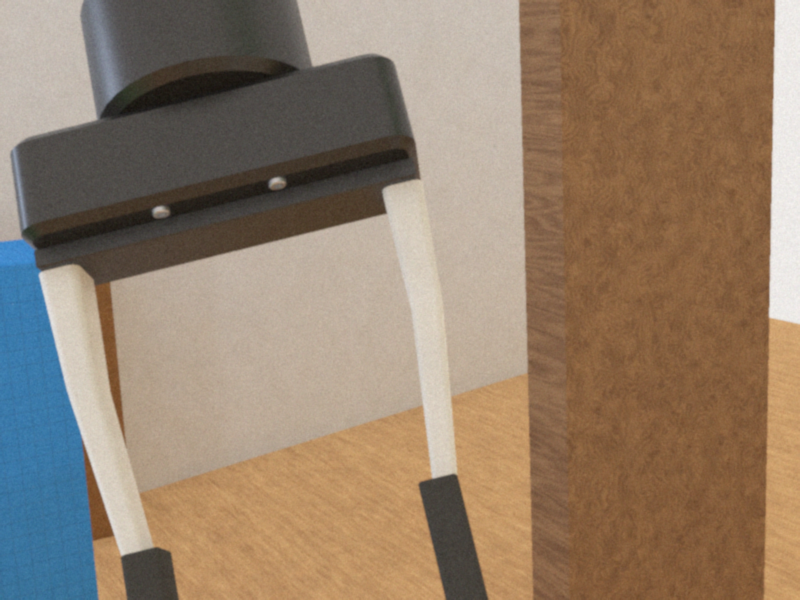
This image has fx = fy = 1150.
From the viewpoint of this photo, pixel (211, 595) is 2.8m away.
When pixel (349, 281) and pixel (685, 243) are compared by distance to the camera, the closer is pixel (685, 243).
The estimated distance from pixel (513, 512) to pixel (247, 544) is 0.7m.
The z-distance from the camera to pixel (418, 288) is 0.3m.
